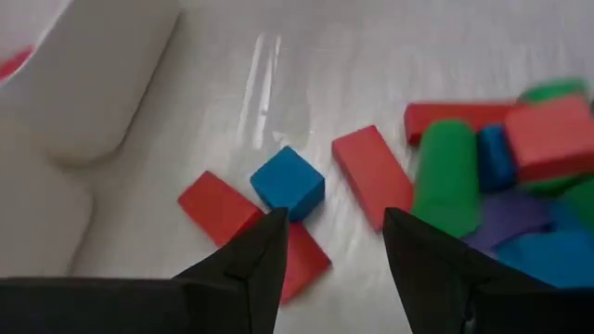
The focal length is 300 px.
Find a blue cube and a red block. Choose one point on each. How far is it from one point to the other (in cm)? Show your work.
Blue cube: at (288, 182), depth ≈ 16.2 cm
Red block: at (369, 166), depth ≈ 17.8 cm
Difference across the image ≈ 4.8 cm
Depth difference = 17.8 - 16.2 = 1.6 cm
Straight-line distance = √(difference across the image² + depth difference²) = √(4.8² + 1.6²) = 5.1 cm
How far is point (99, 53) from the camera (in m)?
0.18
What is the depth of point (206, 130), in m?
0.22
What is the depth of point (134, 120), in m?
0.23
